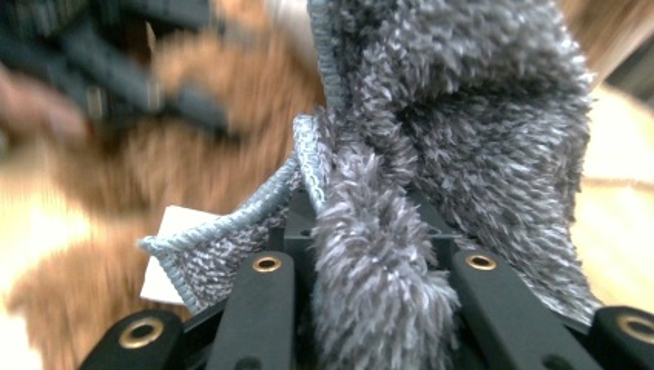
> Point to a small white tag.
(156, 282)
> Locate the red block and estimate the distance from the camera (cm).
There isn't a red block in this view.
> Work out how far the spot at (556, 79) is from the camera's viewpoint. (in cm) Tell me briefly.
9.4 cm.
